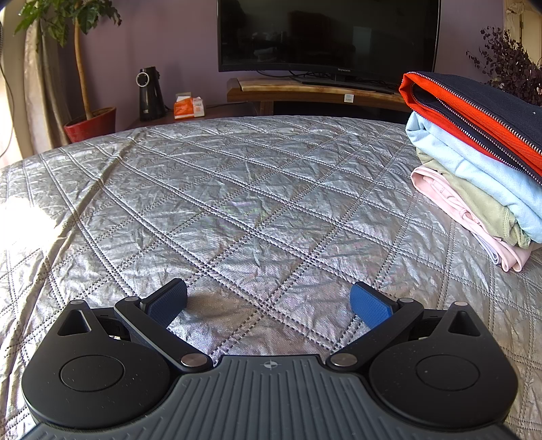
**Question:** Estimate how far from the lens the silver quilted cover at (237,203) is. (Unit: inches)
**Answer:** 8.7 in

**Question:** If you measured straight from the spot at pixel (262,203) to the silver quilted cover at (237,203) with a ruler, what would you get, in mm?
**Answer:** 23 mm

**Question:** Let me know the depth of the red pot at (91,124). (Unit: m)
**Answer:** 0.715 m

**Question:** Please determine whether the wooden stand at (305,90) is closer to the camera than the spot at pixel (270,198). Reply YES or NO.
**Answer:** NO

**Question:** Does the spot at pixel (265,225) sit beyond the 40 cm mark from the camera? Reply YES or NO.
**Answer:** NO

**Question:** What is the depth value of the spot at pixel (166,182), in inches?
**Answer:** 9.8 in

